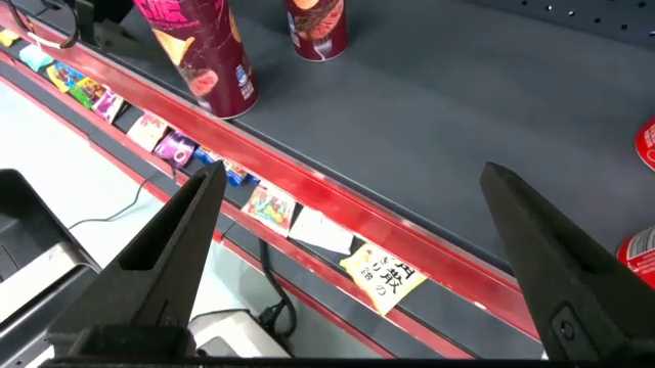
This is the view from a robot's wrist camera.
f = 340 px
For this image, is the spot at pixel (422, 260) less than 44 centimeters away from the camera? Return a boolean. true
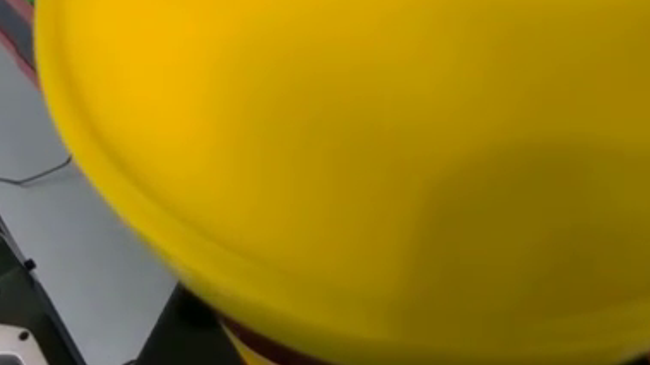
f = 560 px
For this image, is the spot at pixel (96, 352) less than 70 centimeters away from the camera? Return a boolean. false
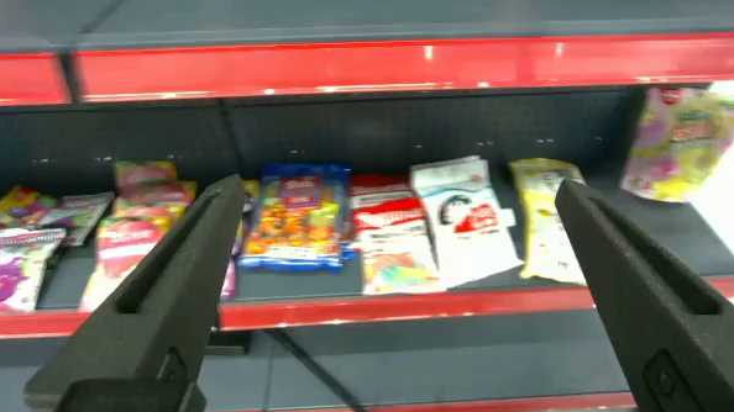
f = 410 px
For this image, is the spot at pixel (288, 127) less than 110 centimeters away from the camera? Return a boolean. true
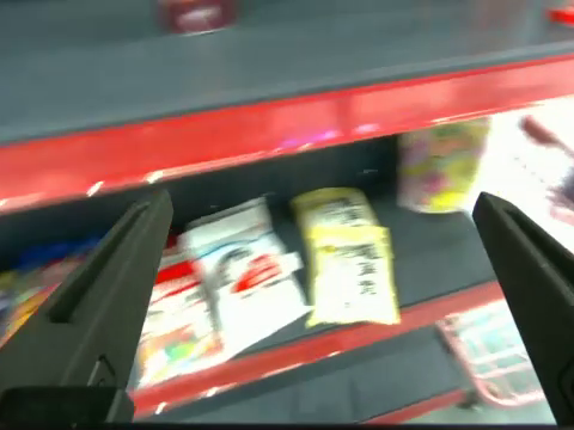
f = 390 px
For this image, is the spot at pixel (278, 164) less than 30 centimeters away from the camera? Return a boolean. false
